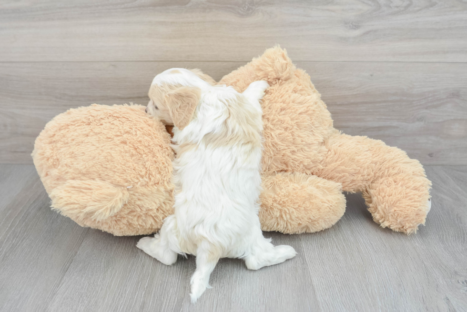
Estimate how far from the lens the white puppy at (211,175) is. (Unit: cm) About 54.4 centimetres.
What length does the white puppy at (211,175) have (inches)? About 11.2 inches.
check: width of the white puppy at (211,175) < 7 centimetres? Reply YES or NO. NO.
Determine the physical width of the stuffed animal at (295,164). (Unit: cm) About 23.5 centimetres.
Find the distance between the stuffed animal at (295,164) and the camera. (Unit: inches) About 25.3 inches.
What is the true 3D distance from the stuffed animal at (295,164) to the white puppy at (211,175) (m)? About 0.157 metres.
